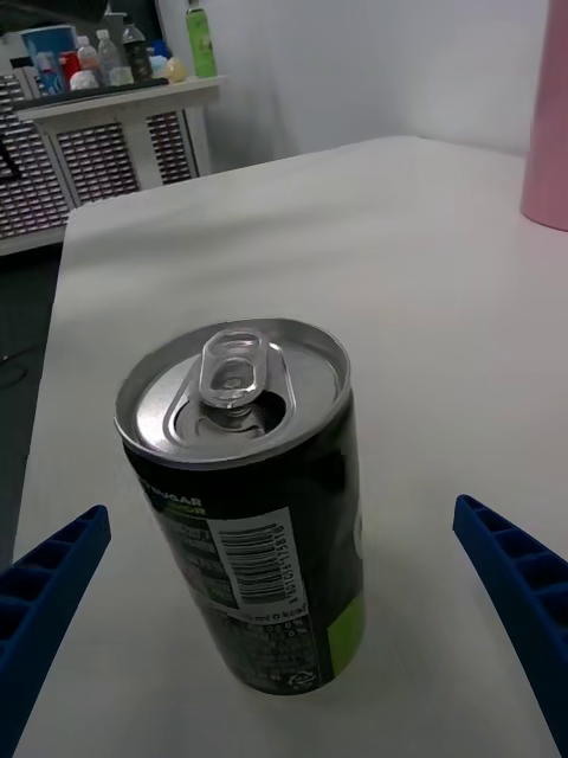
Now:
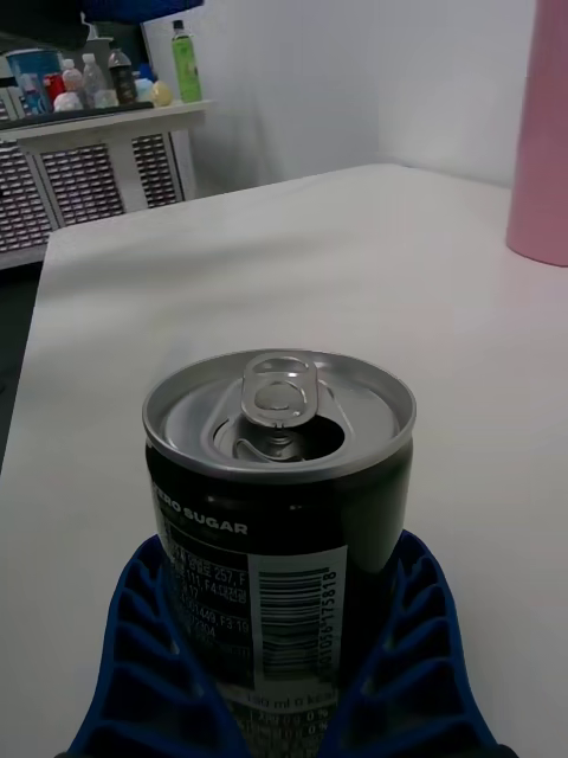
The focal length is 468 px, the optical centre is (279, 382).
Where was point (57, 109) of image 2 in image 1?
[73, 88]
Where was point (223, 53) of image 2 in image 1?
[237, 27]
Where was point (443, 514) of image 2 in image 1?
[448, 457]
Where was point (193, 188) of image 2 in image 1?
[208, 165]
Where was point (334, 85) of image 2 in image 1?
[350, 56]
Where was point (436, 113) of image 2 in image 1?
[453, 81]
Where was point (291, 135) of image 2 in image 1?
[307, 110]
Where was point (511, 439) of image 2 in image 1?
[517, 392]
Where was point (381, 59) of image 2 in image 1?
[398, 27]
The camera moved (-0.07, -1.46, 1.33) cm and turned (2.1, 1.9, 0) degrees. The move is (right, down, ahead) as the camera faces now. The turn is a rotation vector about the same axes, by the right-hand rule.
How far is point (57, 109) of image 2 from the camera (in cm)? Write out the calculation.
In image 1: (73, 88)
Lens distortion: too large to triangulate
Estimated depth ≈ 139.9 cm
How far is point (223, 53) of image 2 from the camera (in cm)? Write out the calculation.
In image 1: (237, 27)
Lens distortion: too large to triangulate
Estimated depth ≈ 162.4 cm
